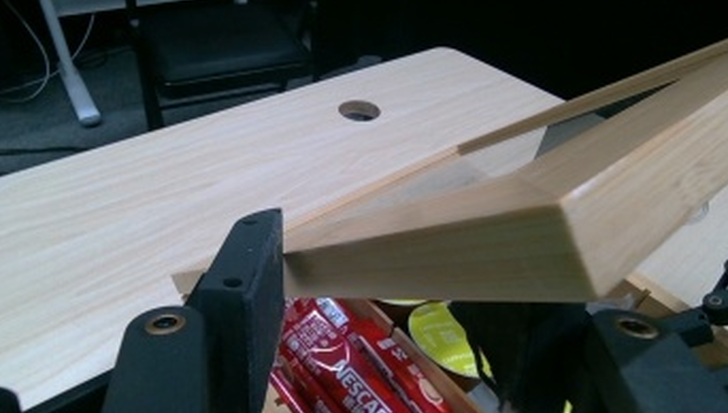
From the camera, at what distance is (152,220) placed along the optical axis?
0.380m

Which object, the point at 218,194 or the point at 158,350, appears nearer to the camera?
the point at 158,350

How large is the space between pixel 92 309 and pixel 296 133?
276 mm

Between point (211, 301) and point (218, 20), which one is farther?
point (218, 20)

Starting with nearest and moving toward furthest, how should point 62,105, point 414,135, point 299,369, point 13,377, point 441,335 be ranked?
1. point 299,369
2. point 441,335
3. point 13,377
4. point 414,135
5. point 62,105

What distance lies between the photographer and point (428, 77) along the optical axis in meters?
0.644

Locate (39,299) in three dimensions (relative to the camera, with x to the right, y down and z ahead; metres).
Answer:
(-0.230, 0.065, 0.309)

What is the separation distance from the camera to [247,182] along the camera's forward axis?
43.3cm

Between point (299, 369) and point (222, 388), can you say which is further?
point (299, 369)

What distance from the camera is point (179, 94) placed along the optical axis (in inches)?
42.32

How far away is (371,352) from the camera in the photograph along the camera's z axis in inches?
8.61

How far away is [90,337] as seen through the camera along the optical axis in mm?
291

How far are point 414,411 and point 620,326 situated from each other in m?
0.151

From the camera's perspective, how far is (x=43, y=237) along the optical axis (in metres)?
0.352

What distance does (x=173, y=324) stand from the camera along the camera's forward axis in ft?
0.234

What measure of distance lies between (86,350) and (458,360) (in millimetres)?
234

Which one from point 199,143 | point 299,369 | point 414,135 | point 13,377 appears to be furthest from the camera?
point 414,135

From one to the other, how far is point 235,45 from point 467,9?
2.288 ft

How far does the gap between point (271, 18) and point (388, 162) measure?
1.022 metres

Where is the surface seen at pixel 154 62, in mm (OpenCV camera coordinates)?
(-498, -341, 1076)

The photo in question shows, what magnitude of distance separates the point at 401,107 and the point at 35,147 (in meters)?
1.431

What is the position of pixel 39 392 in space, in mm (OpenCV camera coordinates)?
(-195, 112, 259)

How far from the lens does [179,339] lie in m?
0.067
